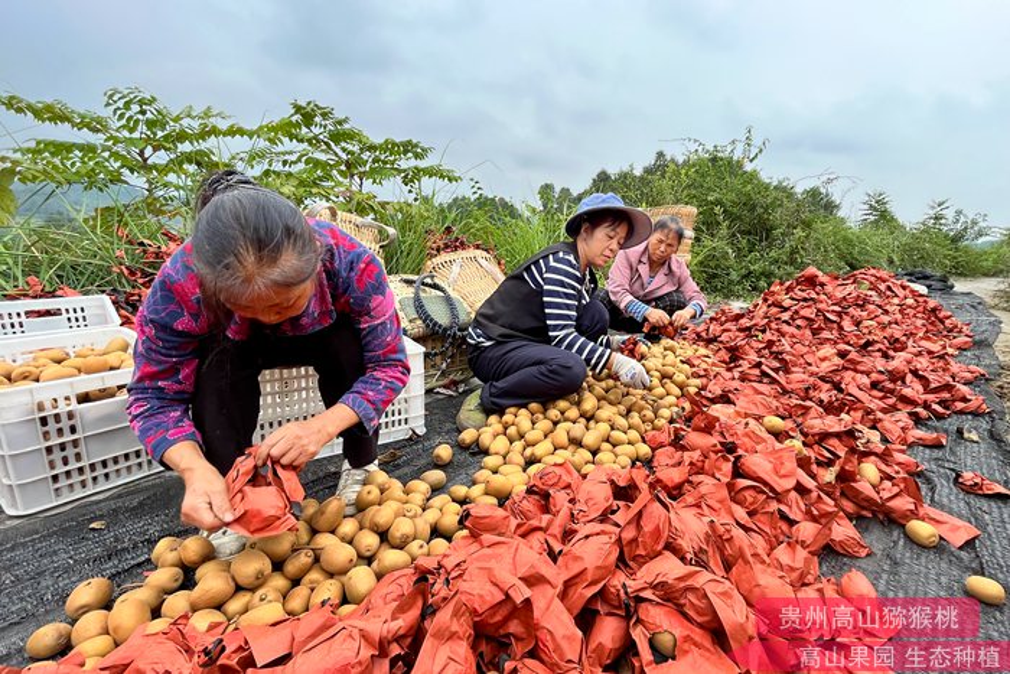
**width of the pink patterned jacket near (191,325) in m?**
Approximately 0.54 m

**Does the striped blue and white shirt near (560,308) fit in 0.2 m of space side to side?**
No

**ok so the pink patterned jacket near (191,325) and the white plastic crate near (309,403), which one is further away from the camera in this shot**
The white plastic crate

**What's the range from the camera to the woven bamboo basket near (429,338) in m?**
Approximately 2.27 m

